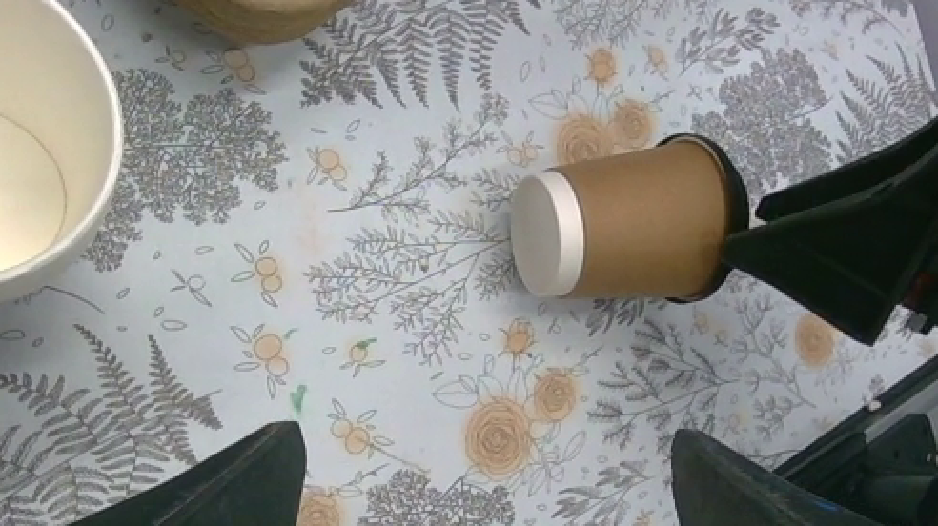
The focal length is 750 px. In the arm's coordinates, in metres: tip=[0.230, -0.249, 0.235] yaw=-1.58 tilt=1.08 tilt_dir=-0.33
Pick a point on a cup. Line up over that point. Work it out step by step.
Cup: pixel (8, 113)
Spot straight below the gripper: (244, 437)
Offset right in the image ≈ -0.095 m
Offset up in the image ≈ 0.108 m
Image right, in the arm's axes = (cos(yaw), sin(yaw)) = (cos(-1.58), sin(-1.58)) = (-0.009, -1.000)
Image up, in the arm's axes = (-sin(yaw), cos(yaw)) = (1.000, -0.009)
Move = offset right × image right + offset up × image up = -0.095 × (-0.009, -1.000) + 0.108 × (1.000, -0.009) = (0.109, 0.094) m
Target = tip + move = (0.230, -0.249) + (0.109, 0.094) = (0.339, -0.155) m
Distance to move = √(0.109² + 0.094²) = 0.144 m
Lined up to begin with (within 0.02 m)? 0.144 ≥ 0.02, so no
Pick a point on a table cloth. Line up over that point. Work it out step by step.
Table cloth: pixel (302, 252)
Spot straight below the gripper: (244, 437)
Offset right in the image ≈ 0.022 m
Offset up in the image ≈ 0.086 m
Image right, in the arm's axes = (cos(yaw), sin(yaw)) = (cos(-1.58), sin(-1.58)) = (-0.009, -1.000)
Image up, in the arm's axes = (-sin(yaw), cos(yaw)) = (1.000, -0.009)
Move = offset right × image right + offset up × image up = 0.022 × (-0.009, -1.000) + 0.086 × (1.000, -0.009) = (0.086, -0.023) m
Target = tip + move = (0.230, -0.249) + (0.086, -0.023) = (0.316, -0.272) m
Distance to move = √(0.086² + (-0.023)²) = 0.089 m
Lined up to begin with (within 0.02 m)? 0.089 ≥ 0.02, so no
